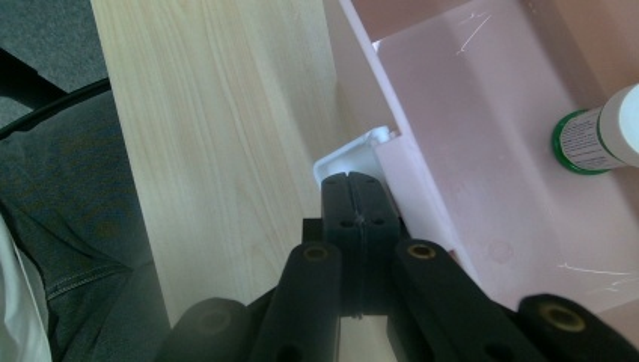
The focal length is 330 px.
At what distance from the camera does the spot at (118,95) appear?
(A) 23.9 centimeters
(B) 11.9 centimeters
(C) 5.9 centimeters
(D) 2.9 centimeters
A
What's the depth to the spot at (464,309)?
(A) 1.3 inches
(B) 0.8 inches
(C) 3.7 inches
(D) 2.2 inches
D
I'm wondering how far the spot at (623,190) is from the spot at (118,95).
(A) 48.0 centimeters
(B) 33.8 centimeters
B
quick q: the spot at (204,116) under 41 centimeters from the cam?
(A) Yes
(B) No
A
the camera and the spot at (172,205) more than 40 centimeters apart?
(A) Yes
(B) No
B
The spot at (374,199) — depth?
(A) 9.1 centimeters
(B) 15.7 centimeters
A
